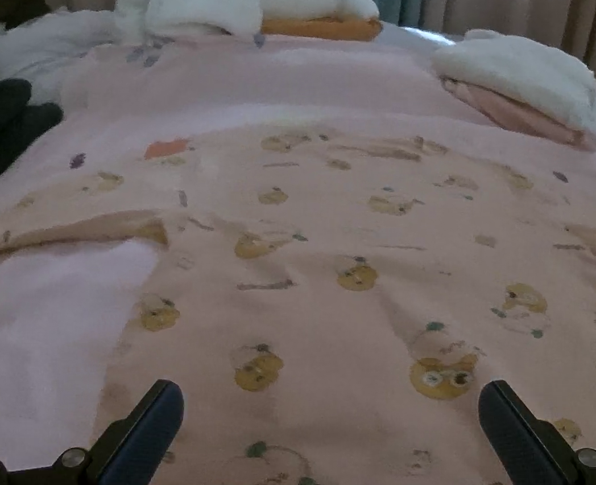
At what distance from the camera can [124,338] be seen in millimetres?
178

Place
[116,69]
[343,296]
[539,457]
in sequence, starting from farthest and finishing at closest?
[116,69] > [343,296] > [539,457]

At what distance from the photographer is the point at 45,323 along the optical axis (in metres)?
0.185

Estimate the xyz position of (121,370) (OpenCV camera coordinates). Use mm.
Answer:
(-96, 65, 161)

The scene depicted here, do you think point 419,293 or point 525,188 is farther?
point 525,188

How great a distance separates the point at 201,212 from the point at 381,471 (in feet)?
0.726

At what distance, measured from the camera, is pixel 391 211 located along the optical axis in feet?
0.911

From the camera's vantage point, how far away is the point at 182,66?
0.531 metres

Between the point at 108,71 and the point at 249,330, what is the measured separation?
0.616 m

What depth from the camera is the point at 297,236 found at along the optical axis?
9.80 inches

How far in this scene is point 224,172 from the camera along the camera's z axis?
0.321m

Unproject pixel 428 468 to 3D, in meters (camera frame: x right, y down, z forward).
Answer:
(0.056, 0.098, 0.122)

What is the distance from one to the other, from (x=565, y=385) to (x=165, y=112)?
0.552 m

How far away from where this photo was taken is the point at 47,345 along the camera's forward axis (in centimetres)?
17.2

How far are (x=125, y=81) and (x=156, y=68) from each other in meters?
0.061

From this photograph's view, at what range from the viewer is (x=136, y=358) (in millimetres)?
167

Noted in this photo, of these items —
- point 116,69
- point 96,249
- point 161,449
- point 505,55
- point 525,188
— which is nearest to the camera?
point 161,449

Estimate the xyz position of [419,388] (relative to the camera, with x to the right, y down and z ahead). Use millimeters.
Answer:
(59, 72, 155)

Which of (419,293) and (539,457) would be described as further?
(419,293)

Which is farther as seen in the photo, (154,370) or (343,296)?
(343,296)

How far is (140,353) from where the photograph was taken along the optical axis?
16.9 centimetres

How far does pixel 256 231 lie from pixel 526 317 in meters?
0.196

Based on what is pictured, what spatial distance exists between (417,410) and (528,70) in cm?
53.7
